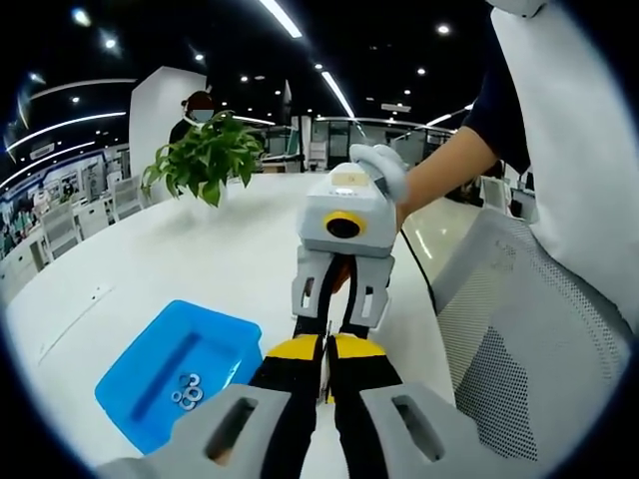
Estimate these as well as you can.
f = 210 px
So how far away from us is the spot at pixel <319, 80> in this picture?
3.548 meters
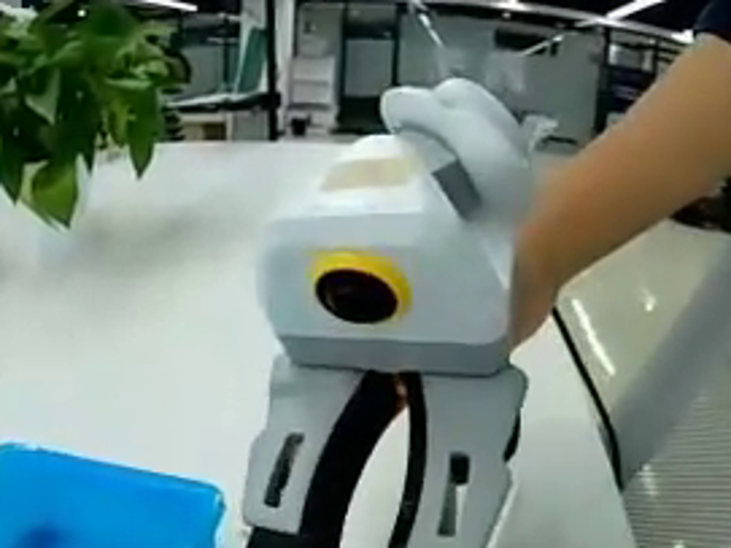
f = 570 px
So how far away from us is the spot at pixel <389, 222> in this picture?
0.145 meters
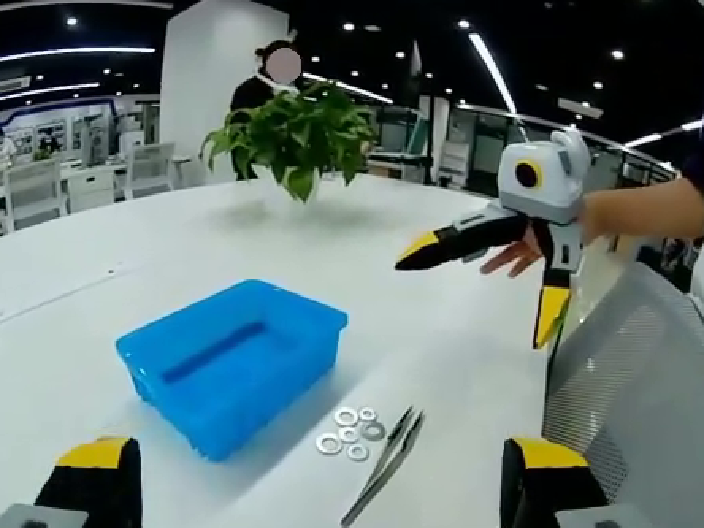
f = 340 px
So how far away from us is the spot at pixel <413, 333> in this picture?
0.376 meters
